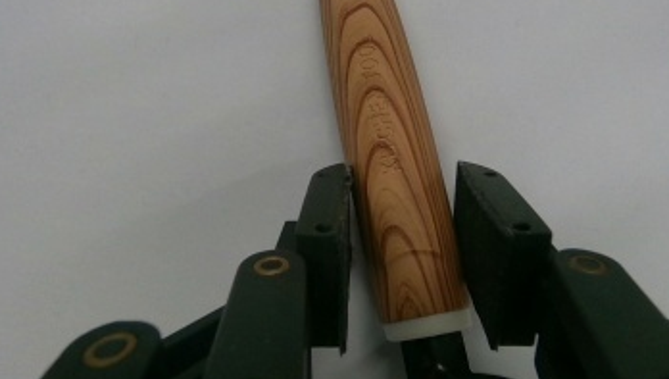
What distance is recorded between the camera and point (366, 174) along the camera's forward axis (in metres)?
0.090

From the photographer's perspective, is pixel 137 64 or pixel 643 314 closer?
pixel 643 314

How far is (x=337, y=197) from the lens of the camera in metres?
0.082

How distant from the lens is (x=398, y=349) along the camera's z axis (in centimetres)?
10.4

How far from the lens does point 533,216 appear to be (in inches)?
2.76

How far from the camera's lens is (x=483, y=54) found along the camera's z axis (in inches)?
4.78

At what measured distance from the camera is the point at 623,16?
0.400 feet

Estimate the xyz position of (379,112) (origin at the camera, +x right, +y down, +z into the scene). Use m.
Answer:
(0.011, -0.018, 0.097)

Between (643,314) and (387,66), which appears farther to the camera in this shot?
(387,66)

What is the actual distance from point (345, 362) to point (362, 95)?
67 millimetres

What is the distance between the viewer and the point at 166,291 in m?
0.111

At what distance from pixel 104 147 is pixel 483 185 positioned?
103 mm

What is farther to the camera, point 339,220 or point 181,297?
point 181,297

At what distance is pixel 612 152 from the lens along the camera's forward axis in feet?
0.368

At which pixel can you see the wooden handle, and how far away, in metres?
[389, 149], 0.090 metres

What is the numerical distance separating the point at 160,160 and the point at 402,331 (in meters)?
0.081

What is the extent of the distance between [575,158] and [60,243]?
0.142m

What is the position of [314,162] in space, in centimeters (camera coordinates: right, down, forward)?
(-0.5, -0.8, 11.6)
